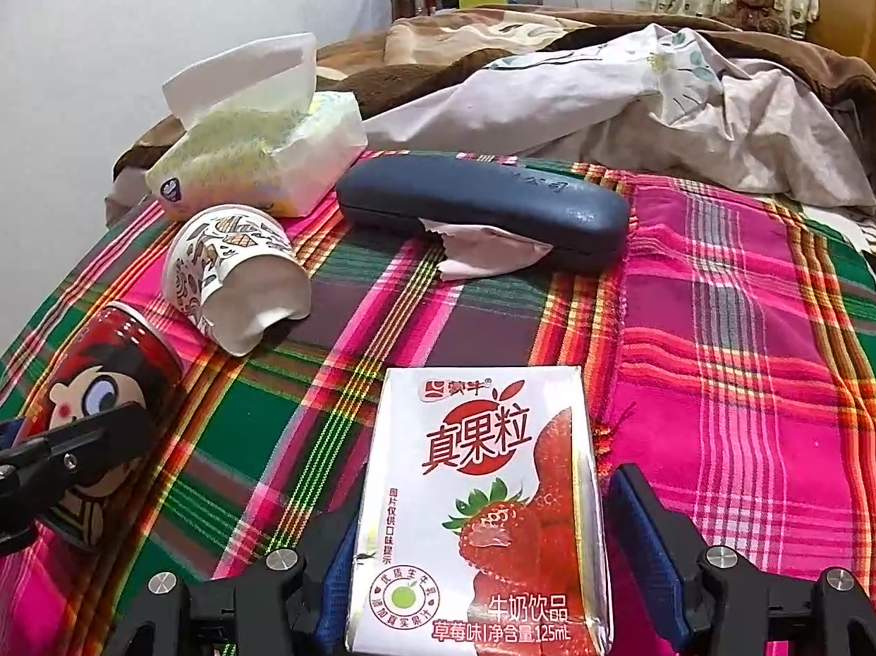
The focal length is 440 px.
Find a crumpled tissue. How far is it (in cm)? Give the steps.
Location: (484, 246)
Endpoints: (483, 277), (487, 225)
Apparent size = √((487 − 483)² + (277 − 225)²) = 52 px
True size ≈ 2.2 cm
Distance from the camera = focal length × true size / apparent size = 440 × 2.2 / 52 = 18.6 cm
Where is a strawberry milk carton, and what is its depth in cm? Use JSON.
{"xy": [484, 518], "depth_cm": 8.6}
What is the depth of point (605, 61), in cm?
37.5
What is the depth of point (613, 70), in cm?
36.8
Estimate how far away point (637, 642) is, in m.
0.093
